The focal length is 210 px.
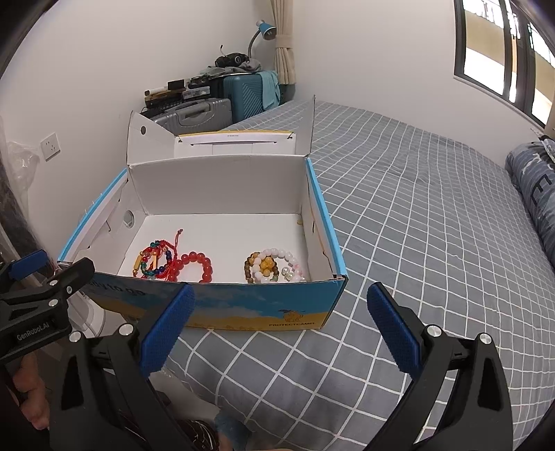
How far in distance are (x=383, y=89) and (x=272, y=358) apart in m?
1.295

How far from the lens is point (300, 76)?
1129mm

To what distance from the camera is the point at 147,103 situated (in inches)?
28.66

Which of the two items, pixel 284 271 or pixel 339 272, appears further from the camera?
pixel 284 271

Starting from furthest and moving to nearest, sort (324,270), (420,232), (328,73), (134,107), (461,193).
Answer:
(328,73), (134,107), (461,193), (420,232), (324,270)

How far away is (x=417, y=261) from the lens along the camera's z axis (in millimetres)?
324

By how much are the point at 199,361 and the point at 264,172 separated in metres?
0.297

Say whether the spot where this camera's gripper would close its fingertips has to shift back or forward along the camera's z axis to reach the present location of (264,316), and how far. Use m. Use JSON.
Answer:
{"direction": "forward", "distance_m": 0.079}

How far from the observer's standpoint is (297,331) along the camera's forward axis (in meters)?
0.241

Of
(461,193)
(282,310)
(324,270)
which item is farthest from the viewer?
(461,193)

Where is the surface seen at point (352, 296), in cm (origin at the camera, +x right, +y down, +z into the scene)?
(9.6, 9.8, 27.8)

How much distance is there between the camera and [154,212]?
0.387 m

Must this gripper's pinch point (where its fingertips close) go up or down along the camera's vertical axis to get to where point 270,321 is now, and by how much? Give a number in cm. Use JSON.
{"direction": "down", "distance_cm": 6.6}

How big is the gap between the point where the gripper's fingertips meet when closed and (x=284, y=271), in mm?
179

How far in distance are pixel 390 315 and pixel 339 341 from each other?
17.9 centimetres

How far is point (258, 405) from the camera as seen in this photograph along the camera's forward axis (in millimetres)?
167

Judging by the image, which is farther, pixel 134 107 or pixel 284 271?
pixel 134 107

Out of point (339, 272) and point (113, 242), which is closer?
point (339, 272)

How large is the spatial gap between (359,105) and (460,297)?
1.167 metres

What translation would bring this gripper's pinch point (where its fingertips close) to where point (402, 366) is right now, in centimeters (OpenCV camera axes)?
(4.6, 1.9, -6.8)

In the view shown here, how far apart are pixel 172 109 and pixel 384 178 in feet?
2.885

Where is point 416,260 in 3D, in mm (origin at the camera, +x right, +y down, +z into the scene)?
(237, 60, 325)

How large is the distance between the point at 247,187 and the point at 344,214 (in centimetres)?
19.7

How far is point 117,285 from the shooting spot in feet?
0.544

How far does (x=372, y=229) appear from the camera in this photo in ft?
1.264

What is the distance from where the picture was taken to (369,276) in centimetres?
30.1

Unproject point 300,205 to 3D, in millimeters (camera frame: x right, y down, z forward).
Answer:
(32, -38, 397)
